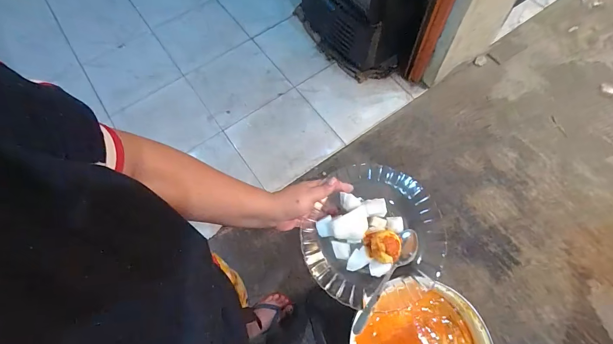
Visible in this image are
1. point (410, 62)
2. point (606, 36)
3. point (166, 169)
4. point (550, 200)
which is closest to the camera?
point (166, 169)

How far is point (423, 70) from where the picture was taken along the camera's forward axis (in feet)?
4.836

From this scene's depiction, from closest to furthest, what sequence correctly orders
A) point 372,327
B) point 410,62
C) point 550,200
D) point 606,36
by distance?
point 372,327 < point 550,200 < point 410,62 < point 606,36

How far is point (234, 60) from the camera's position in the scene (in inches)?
64.51

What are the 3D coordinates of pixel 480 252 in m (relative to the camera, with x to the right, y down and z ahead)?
(0.681, 0.318, 1.226)

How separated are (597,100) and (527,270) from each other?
95.6 cm

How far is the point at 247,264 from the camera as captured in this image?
124.1 cm

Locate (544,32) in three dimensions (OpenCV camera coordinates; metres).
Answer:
(1.293, -0.761, 1.698)

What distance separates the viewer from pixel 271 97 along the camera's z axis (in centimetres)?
153.5

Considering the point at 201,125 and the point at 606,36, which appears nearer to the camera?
the point at 201,125

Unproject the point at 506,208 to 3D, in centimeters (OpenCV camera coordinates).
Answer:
(82.6, 14.9, 128.8)

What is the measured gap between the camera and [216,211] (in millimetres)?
414

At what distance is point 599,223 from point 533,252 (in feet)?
1.054

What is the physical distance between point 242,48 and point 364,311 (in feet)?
5.196

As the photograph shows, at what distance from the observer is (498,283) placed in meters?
1.189

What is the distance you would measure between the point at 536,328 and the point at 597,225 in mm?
522

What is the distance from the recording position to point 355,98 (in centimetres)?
151.5

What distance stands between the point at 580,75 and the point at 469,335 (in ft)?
5.424

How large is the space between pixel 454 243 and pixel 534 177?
1.576ft

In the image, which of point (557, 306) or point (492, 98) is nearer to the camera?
point (557, 306)

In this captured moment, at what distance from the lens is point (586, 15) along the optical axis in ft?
5.745

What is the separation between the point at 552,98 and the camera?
1.486m

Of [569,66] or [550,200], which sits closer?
[550,200]
